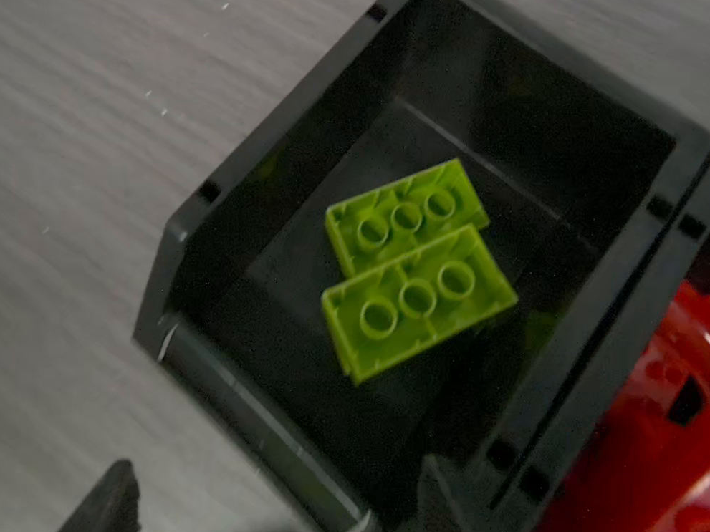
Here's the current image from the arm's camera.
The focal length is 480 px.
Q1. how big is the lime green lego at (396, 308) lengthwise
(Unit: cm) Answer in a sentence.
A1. I'd put the lime green lego at (396, 308) at 6.7 cm.

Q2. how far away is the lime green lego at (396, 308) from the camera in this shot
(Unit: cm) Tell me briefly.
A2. Approximately 17.6 cm.

